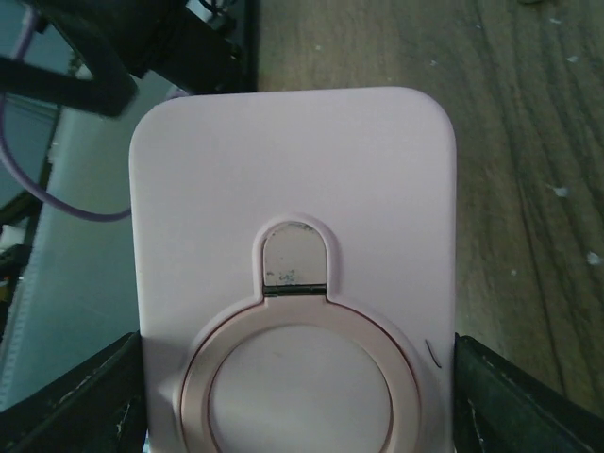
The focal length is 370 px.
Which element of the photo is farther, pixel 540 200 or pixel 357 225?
pixel 540 200

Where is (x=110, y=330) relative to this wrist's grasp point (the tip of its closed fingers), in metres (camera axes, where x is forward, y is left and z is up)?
(0.284, 0.198, -0.074)

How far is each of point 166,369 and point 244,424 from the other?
22mm

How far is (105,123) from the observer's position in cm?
55.7

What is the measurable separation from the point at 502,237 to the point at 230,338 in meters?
0.15

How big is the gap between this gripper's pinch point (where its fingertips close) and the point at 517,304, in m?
0.12

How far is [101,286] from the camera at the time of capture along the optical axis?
1.370 feet

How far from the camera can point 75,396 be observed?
2.47 inches

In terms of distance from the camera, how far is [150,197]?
0.276 ft

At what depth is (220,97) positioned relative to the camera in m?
0.08

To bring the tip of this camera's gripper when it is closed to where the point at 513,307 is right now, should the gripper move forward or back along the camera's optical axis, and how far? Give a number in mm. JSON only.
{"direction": "forward", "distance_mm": 72}

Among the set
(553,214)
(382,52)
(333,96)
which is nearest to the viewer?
(333,96)

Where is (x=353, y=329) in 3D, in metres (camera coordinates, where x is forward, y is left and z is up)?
(0.082, -0.012, -0.023)

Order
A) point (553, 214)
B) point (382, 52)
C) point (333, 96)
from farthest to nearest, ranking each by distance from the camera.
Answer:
point (382, 52) > point (553, 214) > point (333, 96)

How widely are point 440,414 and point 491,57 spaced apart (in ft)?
0.65

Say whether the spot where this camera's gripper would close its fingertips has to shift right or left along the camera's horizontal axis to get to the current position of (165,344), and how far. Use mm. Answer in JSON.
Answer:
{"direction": "left", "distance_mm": 33}

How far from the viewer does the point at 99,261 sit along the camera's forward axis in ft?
1.44

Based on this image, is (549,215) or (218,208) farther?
(549,215)

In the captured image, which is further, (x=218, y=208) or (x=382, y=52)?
(x=382, y=52)

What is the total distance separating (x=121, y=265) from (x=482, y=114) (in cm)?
37.4

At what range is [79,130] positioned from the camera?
0.62 meters

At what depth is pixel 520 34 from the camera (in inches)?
7.82

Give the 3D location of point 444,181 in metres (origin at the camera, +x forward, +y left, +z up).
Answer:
(0.082, -0.032, 0.010)

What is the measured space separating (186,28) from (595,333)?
0.33 m

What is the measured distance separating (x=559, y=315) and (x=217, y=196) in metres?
0.15

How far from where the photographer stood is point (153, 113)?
0.08 meters

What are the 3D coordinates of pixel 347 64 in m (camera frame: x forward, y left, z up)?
(0.274, -0.036, 0.121)
